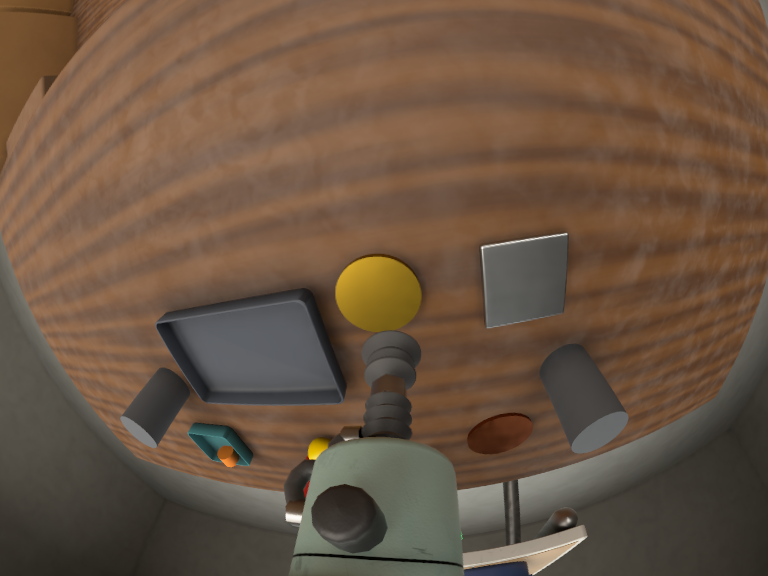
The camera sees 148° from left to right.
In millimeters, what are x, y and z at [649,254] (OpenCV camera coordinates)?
(301, -38, 240)

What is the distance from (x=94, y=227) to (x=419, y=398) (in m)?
0.497

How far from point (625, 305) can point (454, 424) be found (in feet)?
0.888

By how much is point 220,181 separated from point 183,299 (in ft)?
0.516

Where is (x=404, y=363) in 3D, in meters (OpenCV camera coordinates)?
(0.007, 0.027, 0.106)

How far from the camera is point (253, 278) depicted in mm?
282

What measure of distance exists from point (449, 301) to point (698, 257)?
360 millimetres

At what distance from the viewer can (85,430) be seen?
8.072 ft

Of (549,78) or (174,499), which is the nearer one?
(549,78)

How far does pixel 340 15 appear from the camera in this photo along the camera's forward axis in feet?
0.549

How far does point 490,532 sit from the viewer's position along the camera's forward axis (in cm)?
263.9

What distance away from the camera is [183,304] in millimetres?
304

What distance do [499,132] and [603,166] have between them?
0.364ft

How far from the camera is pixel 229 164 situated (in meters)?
0.230

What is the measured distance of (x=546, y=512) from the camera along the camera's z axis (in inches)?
95.05

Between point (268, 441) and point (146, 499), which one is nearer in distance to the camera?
point (268, 441)

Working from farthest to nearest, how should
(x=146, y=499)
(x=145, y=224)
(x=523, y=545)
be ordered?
(x=146, y=499) > (x=523, y=545) > (x=145, y=224)

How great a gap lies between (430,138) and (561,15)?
0.594 feet

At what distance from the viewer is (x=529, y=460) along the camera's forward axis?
418 millimetres

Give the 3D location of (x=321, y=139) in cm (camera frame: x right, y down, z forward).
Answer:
(-5.1, -12.2, 21.9)

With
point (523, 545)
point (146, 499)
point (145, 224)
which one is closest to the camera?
point (145, 224)

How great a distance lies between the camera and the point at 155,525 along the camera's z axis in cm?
290.2

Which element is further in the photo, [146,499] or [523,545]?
[146,499]
